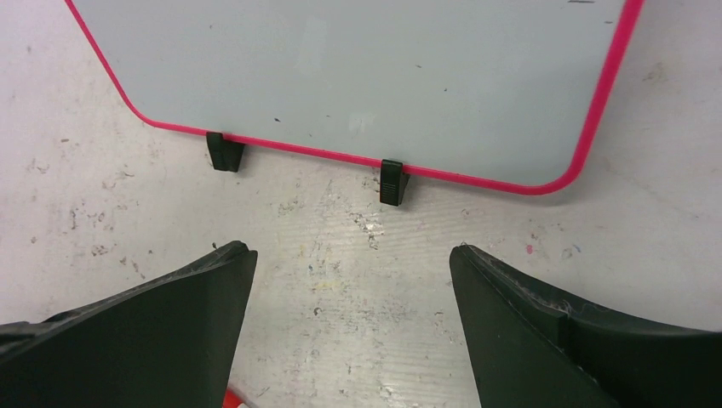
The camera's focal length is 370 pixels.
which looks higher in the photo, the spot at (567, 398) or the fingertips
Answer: the fingertips
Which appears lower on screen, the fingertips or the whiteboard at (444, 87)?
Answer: the fingertips
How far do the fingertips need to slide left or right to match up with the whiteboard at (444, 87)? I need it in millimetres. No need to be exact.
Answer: 47 mm right
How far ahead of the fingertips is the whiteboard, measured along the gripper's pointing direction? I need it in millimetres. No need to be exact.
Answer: 84 mm
